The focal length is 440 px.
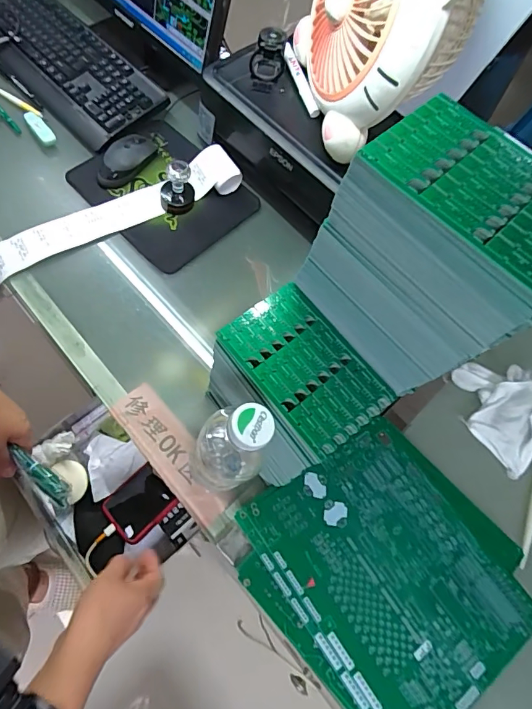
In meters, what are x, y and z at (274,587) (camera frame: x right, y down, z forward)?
(0.001, 0.235, 0.481)

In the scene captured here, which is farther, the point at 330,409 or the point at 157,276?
the point at 157,276

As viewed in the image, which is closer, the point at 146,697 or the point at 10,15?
the point at 10,15

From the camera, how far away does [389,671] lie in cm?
47.6

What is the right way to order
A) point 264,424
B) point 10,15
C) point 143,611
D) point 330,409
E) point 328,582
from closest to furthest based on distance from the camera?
point 264,424
point 330,409
point 143,611
point 328,582
point 10,15

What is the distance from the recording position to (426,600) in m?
0.509

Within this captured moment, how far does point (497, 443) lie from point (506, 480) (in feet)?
0.142

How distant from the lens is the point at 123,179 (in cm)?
62.6

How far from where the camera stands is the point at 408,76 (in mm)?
441

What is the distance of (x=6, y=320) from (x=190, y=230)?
3.547 ft

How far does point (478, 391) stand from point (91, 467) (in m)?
0.517

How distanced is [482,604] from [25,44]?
1.041 meters

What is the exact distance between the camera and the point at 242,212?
66.6 centimetres

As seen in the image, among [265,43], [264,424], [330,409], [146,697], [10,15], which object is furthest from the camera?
[146,697]

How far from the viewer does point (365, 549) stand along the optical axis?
51.0cm

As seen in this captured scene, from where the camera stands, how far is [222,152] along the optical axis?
25.38 inches

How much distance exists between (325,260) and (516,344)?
467 mm

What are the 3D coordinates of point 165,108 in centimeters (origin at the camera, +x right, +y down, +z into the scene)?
(-17.5, -42.4, 69.2)

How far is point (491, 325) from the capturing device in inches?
10.62

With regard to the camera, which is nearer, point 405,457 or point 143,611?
point 143,611

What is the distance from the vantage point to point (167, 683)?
1230mm

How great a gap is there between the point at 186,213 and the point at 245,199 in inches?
3.90

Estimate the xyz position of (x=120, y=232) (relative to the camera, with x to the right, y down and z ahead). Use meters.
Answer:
(-0.218, -0.181, 0.603)
